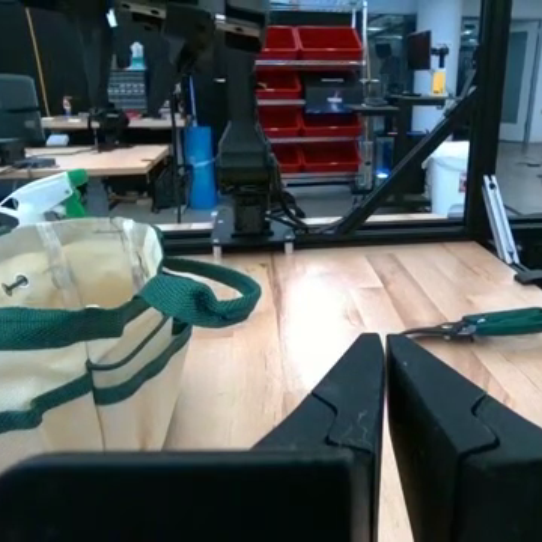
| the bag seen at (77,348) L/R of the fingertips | left |
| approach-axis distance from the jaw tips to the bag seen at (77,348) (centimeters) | 10.5 |
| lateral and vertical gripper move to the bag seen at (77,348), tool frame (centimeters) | 13.4 to the left; 5.4 down |
